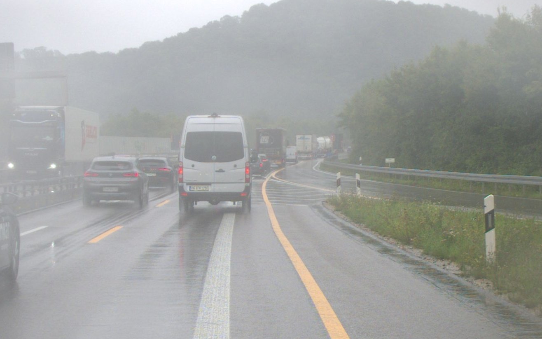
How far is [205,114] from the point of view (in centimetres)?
3751

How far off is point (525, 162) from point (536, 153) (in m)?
0.83

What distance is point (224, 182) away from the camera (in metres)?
37.2

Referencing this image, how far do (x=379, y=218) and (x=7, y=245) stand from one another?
69.4 feet

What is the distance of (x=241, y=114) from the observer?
37.5m

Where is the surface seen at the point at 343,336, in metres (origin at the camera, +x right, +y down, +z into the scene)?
(0.61, 1.38, 11.78)

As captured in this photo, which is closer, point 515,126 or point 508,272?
point 508,272

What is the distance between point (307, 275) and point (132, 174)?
946 inches

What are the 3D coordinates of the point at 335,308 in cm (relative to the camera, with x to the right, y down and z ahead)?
(64, 137, 1402)

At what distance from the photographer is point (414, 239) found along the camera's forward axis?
24903mm

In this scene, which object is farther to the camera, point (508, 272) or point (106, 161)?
point (106, 161)

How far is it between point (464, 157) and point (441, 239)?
57088 millimetres

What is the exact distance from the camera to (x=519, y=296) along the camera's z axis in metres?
15.6

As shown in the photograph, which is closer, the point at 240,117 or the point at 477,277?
the point at 477,277

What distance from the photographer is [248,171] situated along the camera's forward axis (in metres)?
37.3

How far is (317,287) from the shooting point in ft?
53.7

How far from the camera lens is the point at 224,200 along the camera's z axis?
124 feet

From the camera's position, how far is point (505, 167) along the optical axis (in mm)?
71758

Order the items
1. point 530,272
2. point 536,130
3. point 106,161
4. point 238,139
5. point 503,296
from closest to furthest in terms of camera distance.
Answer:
point 530,272 → point 503,296 → point 238,139 → point 106,161 → point 536,130

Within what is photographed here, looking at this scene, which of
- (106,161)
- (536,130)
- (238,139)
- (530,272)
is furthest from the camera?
(536,130)

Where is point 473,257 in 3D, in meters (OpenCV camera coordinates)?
(2.94, 1.27, 20.59)

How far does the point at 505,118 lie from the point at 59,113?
2305 centimetres

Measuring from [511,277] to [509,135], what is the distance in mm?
55058
